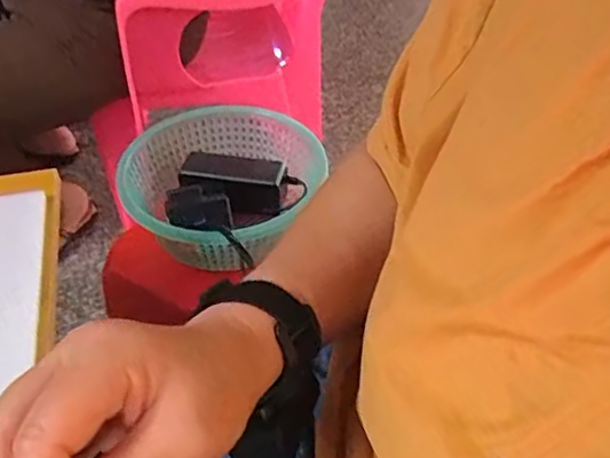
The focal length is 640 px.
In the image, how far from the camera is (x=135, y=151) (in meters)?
0.74

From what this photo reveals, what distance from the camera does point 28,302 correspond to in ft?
1.55

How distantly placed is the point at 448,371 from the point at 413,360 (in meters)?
0.02

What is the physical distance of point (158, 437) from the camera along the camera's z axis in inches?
9.55

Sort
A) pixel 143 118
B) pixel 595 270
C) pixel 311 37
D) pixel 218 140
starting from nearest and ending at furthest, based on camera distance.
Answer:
pixel 595 270 < pixel 218 140 < pixel 143 118 < pixel 311 37

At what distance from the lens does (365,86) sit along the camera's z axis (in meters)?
1.47

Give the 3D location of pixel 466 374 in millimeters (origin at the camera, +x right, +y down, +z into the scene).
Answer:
(61, 55, 242)

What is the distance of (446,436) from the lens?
0.24m

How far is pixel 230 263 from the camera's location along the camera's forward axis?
0.72 meters

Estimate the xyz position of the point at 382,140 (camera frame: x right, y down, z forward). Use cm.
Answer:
(5.0, -5.7, 41.3)

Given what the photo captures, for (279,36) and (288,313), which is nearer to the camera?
(288,313)

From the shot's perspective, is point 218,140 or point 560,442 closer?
point 560,442

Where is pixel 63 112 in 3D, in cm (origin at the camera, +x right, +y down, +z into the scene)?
(-34.8, -16.7, 92.1)

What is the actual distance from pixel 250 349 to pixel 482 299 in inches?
4.43

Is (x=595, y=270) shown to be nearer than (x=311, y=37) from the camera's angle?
Yes

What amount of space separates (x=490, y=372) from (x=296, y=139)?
60.4 centimetres

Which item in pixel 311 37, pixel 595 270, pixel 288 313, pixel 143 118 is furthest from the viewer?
pixel 311 37

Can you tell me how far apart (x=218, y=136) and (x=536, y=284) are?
0.64 m

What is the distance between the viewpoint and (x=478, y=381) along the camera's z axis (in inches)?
9.37

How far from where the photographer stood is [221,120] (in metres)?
0.81

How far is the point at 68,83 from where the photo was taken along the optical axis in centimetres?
94.3

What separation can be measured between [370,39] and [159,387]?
4.957 feet

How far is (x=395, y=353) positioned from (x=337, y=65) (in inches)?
52.73
